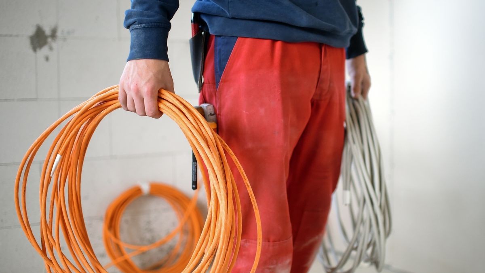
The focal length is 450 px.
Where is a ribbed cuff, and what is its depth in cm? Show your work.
Location: (148, 42)
Opposite edges: (131, 41), (166, 43)
Size in the image = √((166 - 131)² + (43 - 41)²) = 35 px
Physical size ≈ 6.4 cm
Depth = focal length · physical size / size in the image = 450 · 6.4 / 35 = 82.3 cm
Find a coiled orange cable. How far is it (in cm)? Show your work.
Location: (183, 237)
Opposite edges: (104, 242), (201, 219)
Size in the image = √((201 - 104)² + (242 - 219)²) = 100 px
Physical size ≈ 34.0 cm
Depth = focal length · physical size / size in the image = 450 · 34.0 / 100 = 153.0 cm
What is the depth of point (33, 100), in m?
1.194
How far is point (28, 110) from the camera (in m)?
1.180
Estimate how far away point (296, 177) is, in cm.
104.8
